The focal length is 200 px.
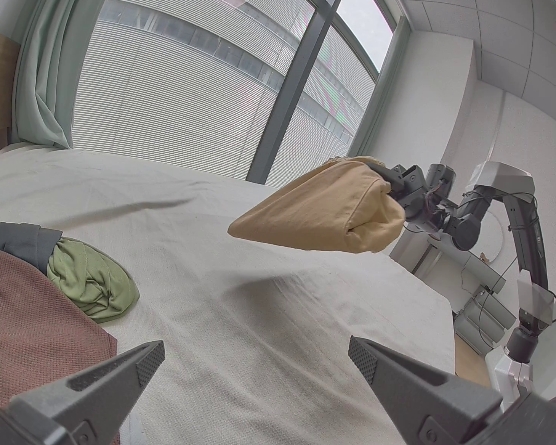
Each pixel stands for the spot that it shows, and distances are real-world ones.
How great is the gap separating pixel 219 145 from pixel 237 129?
0.178 m

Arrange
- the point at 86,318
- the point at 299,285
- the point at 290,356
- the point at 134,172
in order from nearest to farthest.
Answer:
the point at 86,318 < the point at 290,356 < the point at 299,285 < the point at 134,172

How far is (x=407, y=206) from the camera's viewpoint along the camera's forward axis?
1.030ft

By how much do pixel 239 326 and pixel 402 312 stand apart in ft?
1.715

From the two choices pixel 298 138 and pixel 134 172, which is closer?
pixel 134 172

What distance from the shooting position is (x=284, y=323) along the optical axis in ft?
1.000

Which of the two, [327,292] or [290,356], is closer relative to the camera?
[290,356]

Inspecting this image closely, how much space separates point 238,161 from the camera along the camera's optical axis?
144.8 cm

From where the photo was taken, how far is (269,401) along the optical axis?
172 mm

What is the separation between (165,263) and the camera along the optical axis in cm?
29.9

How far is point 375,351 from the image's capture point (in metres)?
0.072

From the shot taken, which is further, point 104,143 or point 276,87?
point 276,87

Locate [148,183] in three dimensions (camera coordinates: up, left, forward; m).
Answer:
(0.147, 0.445, 0.597)

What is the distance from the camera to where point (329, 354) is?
278mm

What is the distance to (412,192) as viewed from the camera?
0.972 feet

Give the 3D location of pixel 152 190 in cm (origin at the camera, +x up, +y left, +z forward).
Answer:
(11.2, 39.6, 55.3)

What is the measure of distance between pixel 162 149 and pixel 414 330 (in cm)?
140.7

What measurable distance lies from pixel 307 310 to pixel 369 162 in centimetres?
28.4

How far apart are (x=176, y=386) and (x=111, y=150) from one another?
1173 millimetres

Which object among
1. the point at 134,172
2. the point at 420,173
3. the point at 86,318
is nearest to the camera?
the point at 86,318

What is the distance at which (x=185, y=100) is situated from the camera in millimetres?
983

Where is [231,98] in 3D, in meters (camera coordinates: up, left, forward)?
(0.825, 0.280, 1.171)

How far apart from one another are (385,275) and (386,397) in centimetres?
83.1
